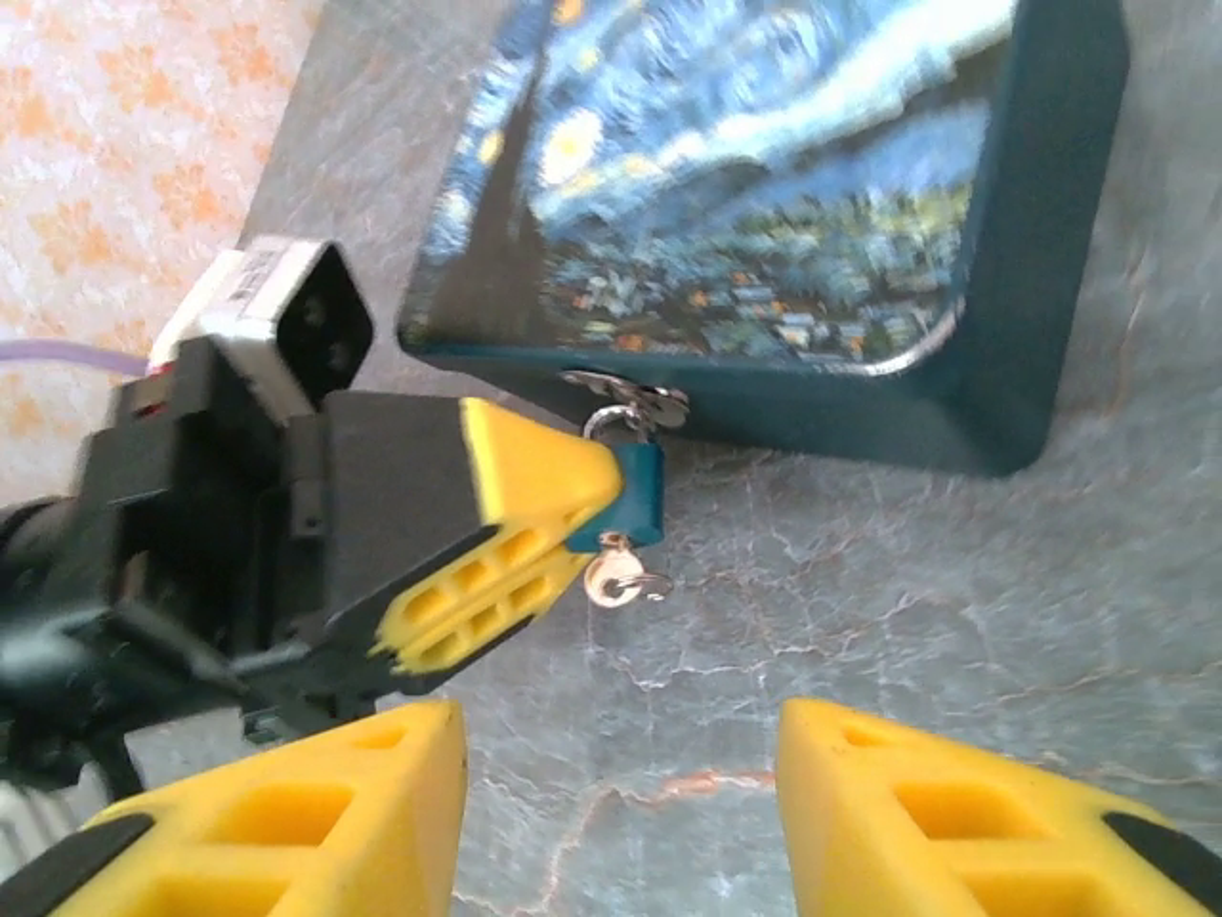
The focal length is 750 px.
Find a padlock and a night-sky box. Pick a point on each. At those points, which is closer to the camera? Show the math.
Padlock: at (640, 493), depth ≈ 18.2 cm
Night-sky box: at (764, 213), depth ≈ 15.0 cm
Depths: 15.0 < 18.2
Closer: night-sky box
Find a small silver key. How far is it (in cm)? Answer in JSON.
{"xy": [615, 570], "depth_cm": 18.1}
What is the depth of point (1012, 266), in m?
0.14
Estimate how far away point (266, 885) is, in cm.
5.8
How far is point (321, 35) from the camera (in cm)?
62.5
